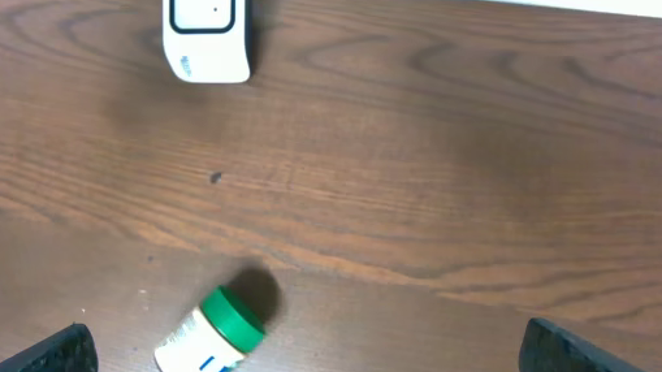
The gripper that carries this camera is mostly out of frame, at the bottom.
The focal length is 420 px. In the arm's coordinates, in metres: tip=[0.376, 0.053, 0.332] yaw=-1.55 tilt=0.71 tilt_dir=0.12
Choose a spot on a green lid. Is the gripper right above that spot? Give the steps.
Green lid: at (228, 312)
Going straight down, the gripper lands at: (331, 335)
Offset right in the image: about -0.091 m
Offset up in the image: about 0.019 m
Image right, in the arm's axes = (cos(yaw), sin(yaw)) = (cos(-1.55), sin(-1.55)) = (0.021, -1.000)
Image up, in the arm's axes = (-sin(yaw), cos(yaw)) = (1.000, 0.021)
Move = offset right * image right + offset up * image up = -0.091 * (0.021, -1.000) + 0.019 * (1.000, 0.021) = (0.017, 0.091) m
Goal = tip + move = (0.376, 0.053) + (0.017, 0.091) = (0.393, 0.144) m
Distance to move = sqrt(0.017^2 + 0.091^2) = 0.093 m
Lined up (within 0.02 m)? 0.093 >= 0.02, so no
